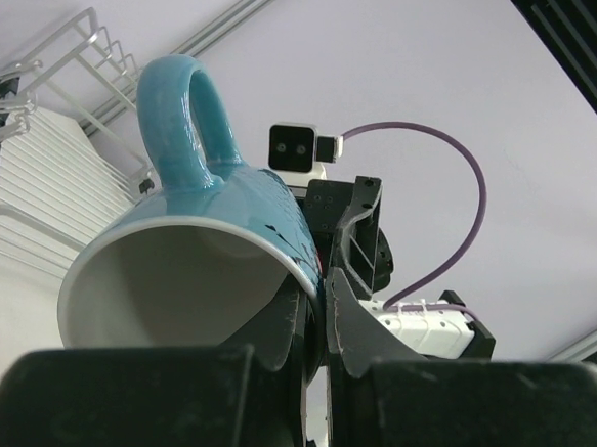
- Report the depth value at the spot at (109,13). Round it.
- 70 cm.
- Depth of the spot at (553,284) from the viewer? Round it.
- 81 cm.
- Tell me how far into the scene the spot at (551,34) sits, measured from the camera. Round it.
- 218 cm.
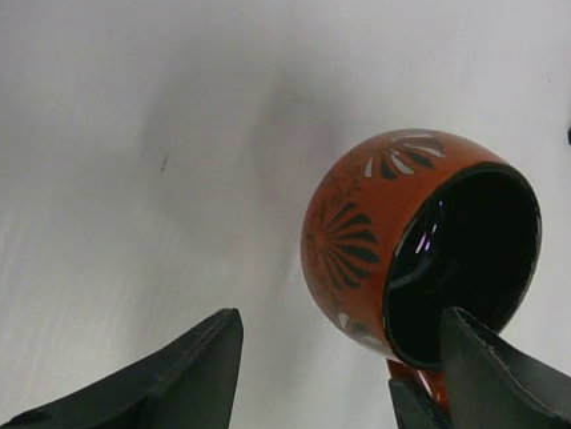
- Report the depth value at the spot at (383,33). Round it.
- 25 cm.
- Depth of the spot at (542,31) from the viewer? Round it.
- 31 cm.
- Tell me how far into the scene the spot at (437,296) sits, measured from the camera. Round it.
- 20 cm.
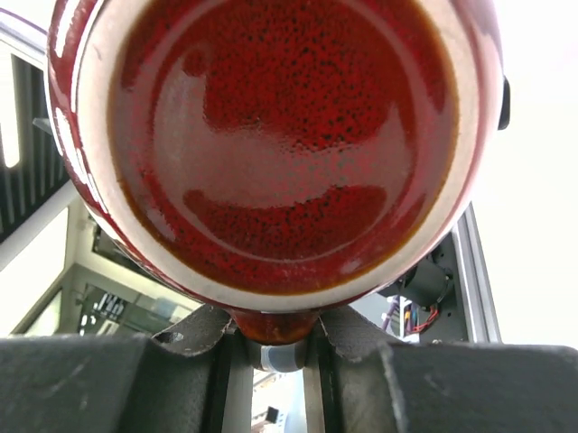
- Report the depth value at the spot at (97,18). Round it.
- 6 cm.
- Depth of the spot at (35,278) from the viewer? Round it.
- 350 cm.
- Tell me how far into the scene the spot at (507,267) sits, measured from the camera. Round it.
- 42 cm.
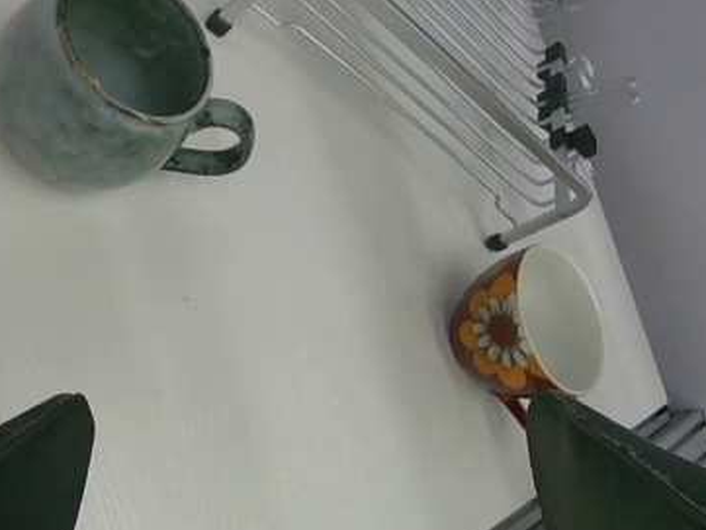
- Report the depth value at the spot at (484,360). Round it.
- 55 cm.
- Depth of the spot at (529,98) from the viewer? Round it.
- 74 cm.
- Tell me how far into the scene the spot at (55,151) sits, measured from the camera. Round it.
- 34 cm.
